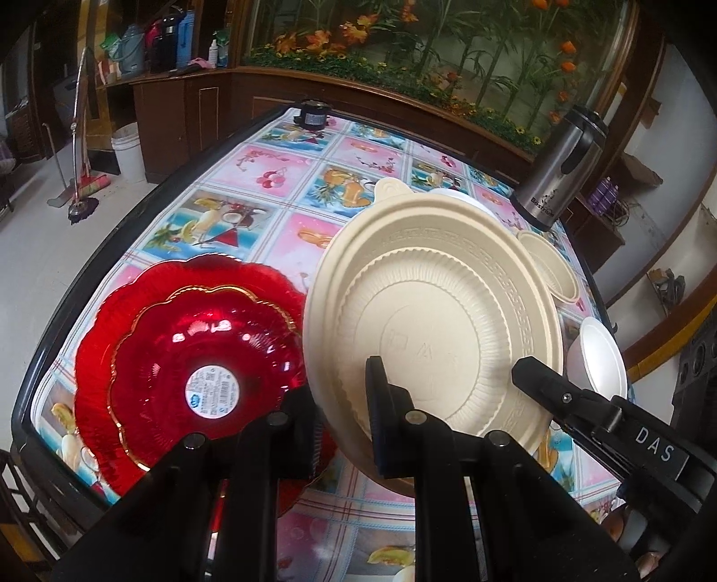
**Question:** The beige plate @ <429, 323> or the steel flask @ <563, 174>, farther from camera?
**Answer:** My answer is the steel flask.

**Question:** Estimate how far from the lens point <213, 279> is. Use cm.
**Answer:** 20.7 centimeters.

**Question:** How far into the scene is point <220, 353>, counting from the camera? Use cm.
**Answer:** 20.1 centimeters from the camera.

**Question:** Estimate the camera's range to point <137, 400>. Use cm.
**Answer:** Around 15.2 centimeters.

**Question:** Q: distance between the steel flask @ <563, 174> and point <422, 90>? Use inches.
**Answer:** roughly 36.2 inches

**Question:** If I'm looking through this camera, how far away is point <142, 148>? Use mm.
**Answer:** Estimated at 1172 millimeters.

